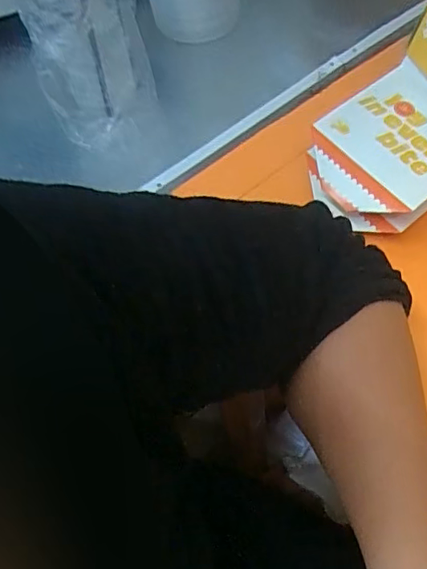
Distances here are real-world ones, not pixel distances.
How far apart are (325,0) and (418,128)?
0.55 m

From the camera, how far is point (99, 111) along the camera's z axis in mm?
542

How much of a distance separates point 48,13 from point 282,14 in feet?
1.83

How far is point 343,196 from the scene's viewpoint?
1.335 ft

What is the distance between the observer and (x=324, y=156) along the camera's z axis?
426 millimetres

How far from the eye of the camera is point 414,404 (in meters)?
0.27

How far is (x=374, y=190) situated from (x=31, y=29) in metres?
0.30

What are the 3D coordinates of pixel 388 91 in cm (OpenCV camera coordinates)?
(15.2, -15.0, 45.3)

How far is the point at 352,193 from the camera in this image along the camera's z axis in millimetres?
409

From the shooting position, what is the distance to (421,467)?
0.25 metres

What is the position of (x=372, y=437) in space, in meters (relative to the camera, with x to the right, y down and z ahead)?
(0.093, 0.089, 0.268)

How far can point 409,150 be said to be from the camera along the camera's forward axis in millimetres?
412

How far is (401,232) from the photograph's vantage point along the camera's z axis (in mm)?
413

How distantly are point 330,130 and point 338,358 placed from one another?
0.698ft

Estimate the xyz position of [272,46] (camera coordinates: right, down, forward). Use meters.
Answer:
(0.118, -0.373, 0.970)

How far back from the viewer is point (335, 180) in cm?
42.0

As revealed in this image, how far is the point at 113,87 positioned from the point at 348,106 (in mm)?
216
